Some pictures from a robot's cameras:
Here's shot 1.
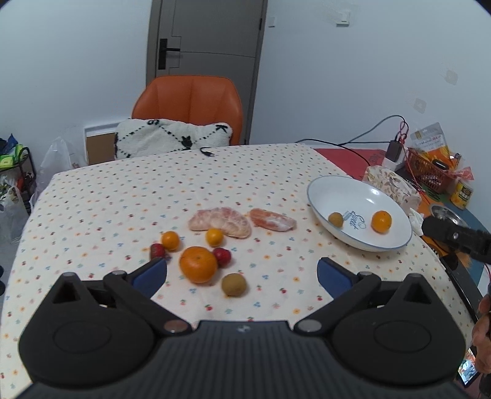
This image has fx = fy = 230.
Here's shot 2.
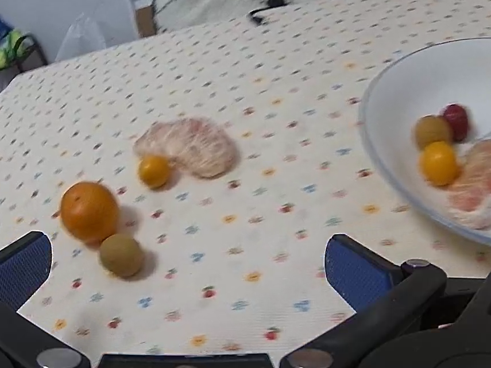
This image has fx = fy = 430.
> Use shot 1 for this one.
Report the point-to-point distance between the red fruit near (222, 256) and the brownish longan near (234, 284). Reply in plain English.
The distance of the red fruit near (222, 256) from the brownish longan near (234, 284) is about 4.2cm.
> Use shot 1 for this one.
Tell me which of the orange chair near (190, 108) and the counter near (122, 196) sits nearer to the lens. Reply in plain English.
Measured from the camera, the closer of the orange chair near (190, 108) and the counter near (122, 196) is the counter.
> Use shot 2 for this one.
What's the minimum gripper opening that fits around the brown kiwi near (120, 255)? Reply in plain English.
The brown kiwi near (120, 255) has a width of 2.8cm.
